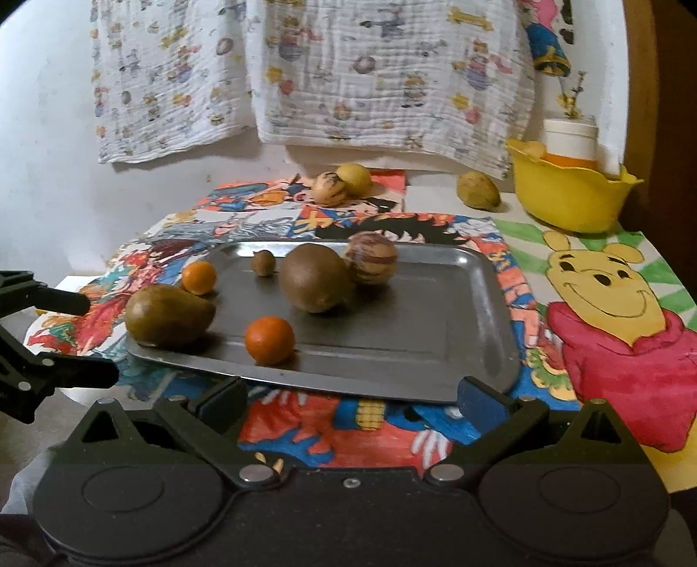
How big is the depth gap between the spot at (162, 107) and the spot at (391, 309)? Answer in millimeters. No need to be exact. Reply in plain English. The depth offset of the spot at (162, 107) relative to the spot at (391, 309) is 263 millimeters.
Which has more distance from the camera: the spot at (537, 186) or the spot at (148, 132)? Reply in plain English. Between the spot at (148, 132) and the spot at (537, 186), the object deeper in the scene is the spot at (148, 132).
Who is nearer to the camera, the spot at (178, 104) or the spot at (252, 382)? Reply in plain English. For the spot at (178, 104) versus the spot at (252, 382), closer to the camera is the spot at (252, 382).
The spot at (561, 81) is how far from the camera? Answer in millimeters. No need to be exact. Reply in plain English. The spot at (561, 81) appears at a camera distance of 368 millimeters.
